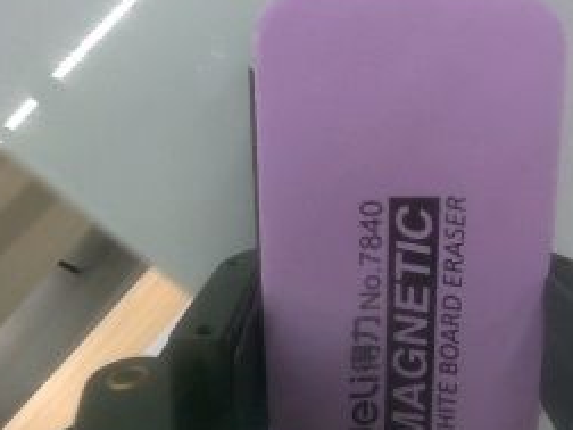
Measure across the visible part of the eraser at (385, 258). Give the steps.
Real size ≈ 4.8 cm
Opposite edges: (262, 258), (549, 258)
Apparent size = 549 − 262 = 287 px
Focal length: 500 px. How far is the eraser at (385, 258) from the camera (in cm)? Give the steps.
Depth = focal length × real size / apparent size = 500 × 4.8 / 287 = 8.4 cm
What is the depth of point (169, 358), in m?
0.070
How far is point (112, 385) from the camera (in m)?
0.065
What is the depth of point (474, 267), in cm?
8.3
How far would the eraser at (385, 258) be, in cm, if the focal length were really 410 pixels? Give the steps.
Depth = focal length × real size / apparent size = 410 × 4.8 / 287 = 6.9 cm
